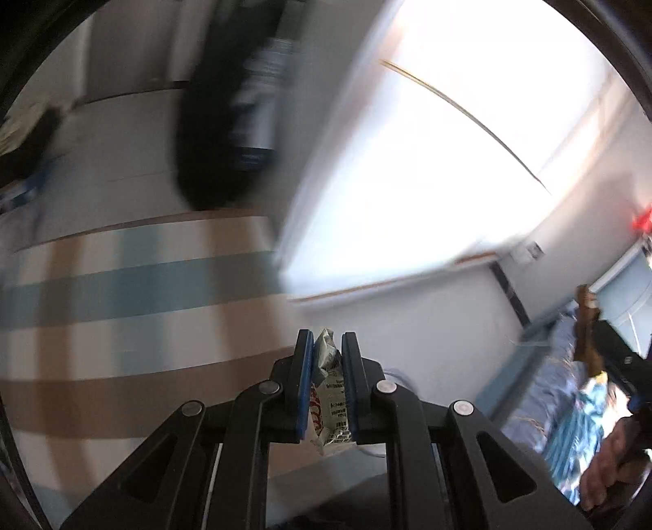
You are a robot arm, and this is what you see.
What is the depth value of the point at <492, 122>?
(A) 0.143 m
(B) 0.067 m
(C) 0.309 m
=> C
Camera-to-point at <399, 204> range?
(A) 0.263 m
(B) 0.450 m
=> B
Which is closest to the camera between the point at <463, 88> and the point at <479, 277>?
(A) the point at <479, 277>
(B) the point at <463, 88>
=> B
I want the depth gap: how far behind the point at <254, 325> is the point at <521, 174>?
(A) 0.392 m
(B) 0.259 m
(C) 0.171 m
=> B
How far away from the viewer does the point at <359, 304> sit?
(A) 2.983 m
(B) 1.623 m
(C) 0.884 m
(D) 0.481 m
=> C
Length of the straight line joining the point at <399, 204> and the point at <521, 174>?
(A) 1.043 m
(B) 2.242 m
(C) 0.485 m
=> C
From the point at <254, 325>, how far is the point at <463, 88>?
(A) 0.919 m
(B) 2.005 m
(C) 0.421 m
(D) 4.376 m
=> C
